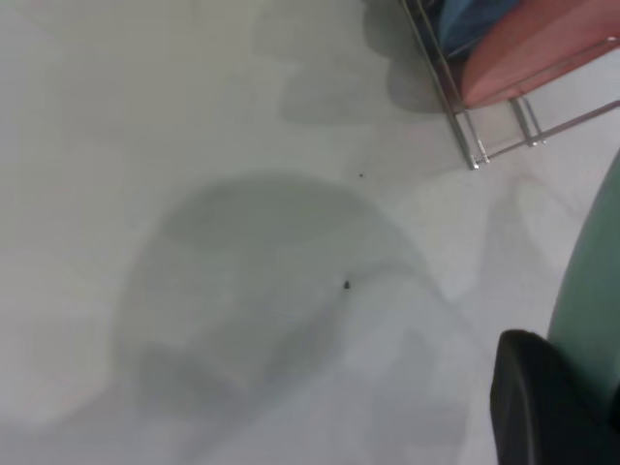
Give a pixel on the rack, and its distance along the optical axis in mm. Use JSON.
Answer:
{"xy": [465, 116], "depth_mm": 408}

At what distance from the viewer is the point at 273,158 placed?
29.2cm

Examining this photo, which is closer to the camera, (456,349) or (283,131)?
(283,131)

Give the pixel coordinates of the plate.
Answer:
[591, 281]

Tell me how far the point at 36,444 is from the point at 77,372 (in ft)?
0.09

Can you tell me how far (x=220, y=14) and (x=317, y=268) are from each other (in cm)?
13.3

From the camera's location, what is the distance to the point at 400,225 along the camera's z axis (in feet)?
1.12

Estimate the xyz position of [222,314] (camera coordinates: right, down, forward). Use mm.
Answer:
(-41, 32, 256)

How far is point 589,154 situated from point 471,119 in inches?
6.44

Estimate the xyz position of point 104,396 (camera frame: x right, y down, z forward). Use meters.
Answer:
(-0.077, 0.057, 0.218)

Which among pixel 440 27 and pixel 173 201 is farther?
pixel 440 27

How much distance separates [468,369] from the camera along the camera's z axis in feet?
1.15

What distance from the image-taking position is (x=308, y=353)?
28.0cm

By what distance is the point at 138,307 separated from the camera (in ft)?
0.76

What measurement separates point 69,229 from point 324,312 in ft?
0.41

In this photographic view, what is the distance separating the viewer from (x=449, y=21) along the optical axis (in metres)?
0.35

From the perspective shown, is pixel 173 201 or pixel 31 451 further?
pixel 173 201

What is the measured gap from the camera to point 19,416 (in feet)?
0.66

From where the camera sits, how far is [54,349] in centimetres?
21.1
